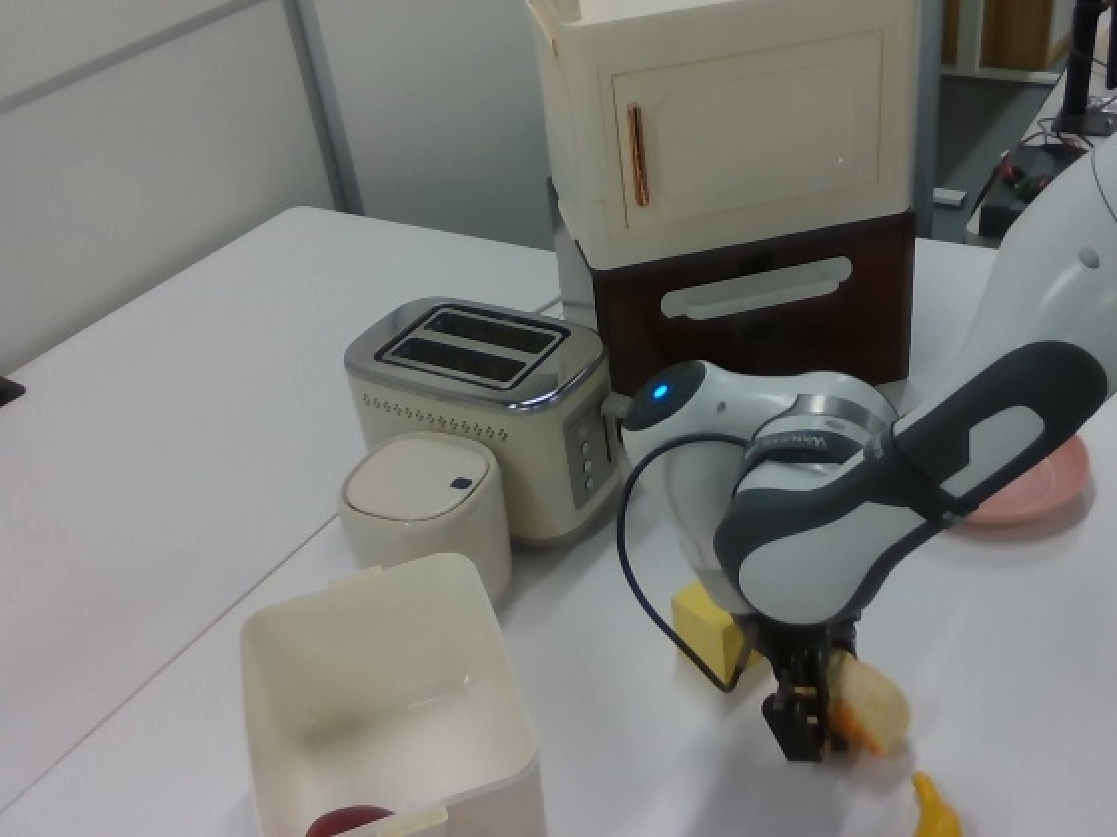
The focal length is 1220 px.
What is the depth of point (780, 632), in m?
0.878
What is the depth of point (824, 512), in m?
0.687
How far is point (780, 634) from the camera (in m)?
0.879
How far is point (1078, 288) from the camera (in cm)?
61.8
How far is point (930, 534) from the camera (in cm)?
68.1
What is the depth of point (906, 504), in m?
0.669
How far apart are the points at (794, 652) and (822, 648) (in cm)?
5.4
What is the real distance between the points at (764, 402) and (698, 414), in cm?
4.3
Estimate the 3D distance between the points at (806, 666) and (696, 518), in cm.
17.6
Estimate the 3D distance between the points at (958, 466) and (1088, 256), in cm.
12.8
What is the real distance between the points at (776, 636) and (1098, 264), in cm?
38.8
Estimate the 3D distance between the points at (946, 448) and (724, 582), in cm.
25.1
